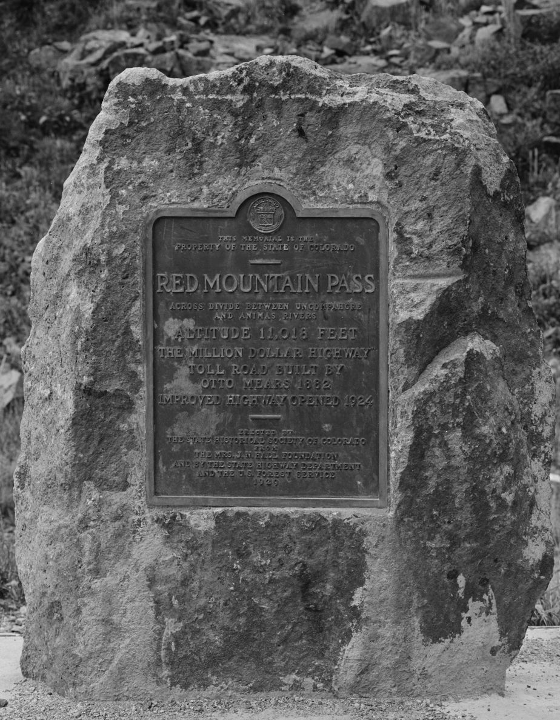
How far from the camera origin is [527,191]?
1110 cm

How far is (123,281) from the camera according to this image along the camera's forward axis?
12.8ft

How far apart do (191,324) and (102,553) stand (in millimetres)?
976

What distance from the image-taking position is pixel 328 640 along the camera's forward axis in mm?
3939

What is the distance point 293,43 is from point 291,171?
10.9 meters

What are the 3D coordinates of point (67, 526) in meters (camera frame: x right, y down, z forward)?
(-0.85, 0.67, 3.96)

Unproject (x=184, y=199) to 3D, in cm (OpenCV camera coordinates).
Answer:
(-37, -63, 390)

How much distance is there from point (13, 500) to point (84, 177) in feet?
11.9

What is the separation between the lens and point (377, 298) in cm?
391

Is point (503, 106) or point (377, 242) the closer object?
point (377, 242)

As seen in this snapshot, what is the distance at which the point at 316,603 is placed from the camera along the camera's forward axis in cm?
392

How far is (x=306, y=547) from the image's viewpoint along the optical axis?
154 inches

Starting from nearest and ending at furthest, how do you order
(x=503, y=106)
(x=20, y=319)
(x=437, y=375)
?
(x=437, y=375)
(x=20, y=319)
(x=503, y=106)

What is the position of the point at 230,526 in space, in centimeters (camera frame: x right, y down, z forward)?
(-20, 66, 393)

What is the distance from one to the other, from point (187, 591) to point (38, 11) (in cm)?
1264

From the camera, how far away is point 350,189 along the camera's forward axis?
3.87 meters

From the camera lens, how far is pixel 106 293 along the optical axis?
3.89 m

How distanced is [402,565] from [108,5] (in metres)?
12.7

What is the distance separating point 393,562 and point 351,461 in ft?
1.40

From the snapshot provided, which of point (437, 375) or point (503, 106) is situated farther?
point (503, 106)

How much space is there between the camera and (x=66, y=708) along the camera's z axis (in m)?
3.94

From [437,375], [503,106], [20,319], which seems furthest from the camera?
[503,106]
